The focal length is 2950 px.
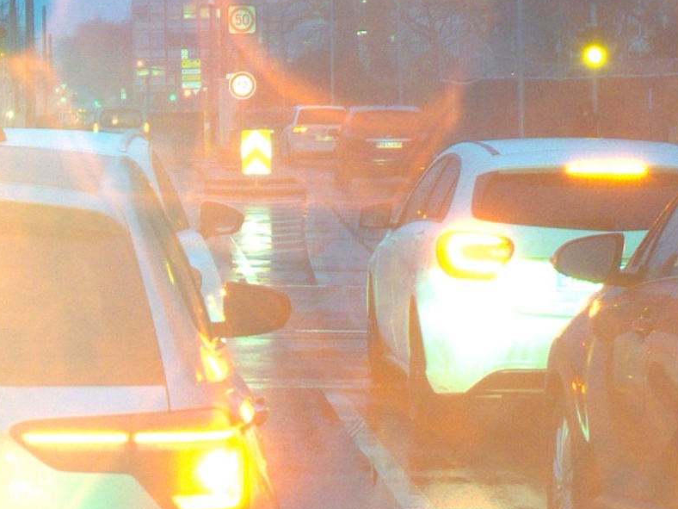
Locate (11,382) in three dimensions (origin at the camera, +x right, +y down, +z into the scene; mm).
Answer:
(-574, 224, 5165)

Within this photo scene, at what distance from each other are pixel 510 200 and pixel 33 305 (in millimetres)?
8762

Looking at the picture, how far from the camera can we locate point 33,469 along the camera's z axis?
5.15m

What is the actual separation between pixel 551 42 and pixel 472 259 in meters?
1.08

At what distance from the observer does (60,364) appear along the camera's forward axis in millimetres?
5147

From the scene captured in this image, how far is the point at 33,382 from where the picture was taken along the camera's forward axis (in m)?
5.19

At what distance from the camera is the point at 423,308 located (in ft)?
45.8

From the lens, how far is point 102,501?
5.18m

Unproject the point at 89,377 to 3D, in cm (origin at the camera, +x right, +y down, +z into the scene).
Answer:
(-44, 22, 525)

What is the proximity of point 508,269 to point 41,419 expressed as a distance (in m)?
8.81

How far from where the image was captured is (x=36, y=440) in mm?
5131

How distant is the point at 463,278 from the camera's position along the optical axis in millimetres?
13978

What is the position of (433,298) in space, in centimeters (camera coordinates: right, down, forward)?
(44, 21, 1400)

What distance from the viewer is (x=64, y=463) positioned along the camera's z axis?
519 cm

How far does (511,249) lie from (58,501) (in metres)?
8.81

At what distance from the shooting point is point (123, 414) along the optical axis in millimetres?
5211
